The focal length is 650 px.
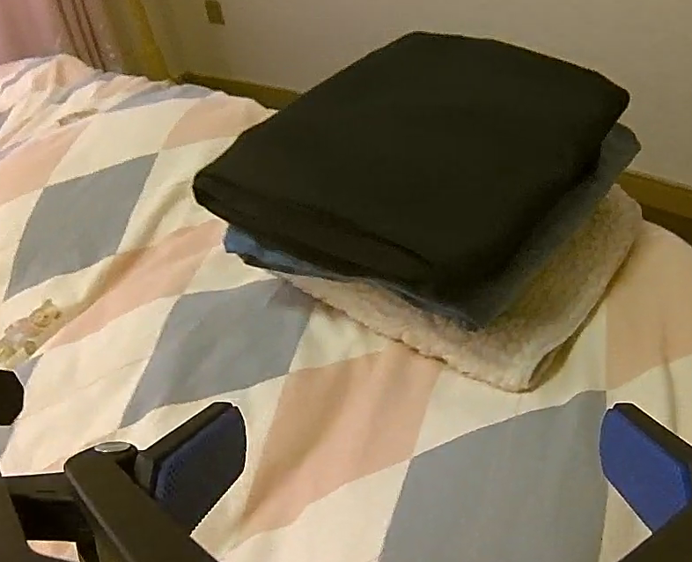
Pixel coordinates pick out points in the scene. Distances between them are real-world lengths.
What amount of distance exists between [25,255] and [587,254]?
54.8cm

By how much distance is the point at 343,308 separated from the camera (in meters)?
0.510

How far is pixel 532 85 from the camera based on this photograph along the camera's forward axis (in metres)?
0.469

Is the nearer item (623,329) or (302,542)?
(302,542)

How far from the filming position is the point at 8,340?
1.907 ft

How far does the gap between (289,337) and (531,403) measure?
0.643ft

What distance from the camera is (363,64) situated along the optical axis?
1.783 ft

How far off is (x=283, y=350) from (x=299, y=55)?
1630mm

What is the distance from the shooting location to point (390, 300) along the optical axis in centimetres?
46.8

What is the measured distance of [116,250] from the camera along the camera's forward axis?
2.111 feet

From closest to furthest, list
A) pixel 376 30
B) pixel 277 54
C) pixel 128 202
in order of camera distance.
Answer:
pixel 128 202
pixel 376 30
pixel 277 54

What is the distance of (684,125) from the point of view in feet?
4.218

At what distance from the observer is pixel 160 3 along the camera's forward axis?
219.7 centimetres

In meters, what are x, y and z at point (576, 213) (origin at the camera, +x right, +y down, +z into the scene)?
(0.157, -0.046, 0.434)

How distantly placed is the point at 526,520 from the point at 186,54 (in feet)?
7.588

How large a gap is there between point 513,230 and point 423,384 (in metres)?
0.126

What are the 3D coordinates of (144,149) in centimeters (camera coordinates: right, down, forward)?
(-23.0, -14.7, 71.9)

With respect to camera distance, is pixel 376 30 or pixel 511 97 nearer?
pixel 511 97

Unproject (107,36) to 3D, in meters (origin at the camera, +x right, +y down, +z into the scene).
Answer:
(-0.797, -0.789, 1.978)

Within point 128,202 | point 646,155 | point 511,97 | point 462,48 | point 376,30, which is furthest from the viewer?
point 376,30

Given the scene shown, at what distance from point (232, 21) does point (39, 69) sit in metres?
1.038

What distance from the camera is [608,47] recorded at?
50.94 inches
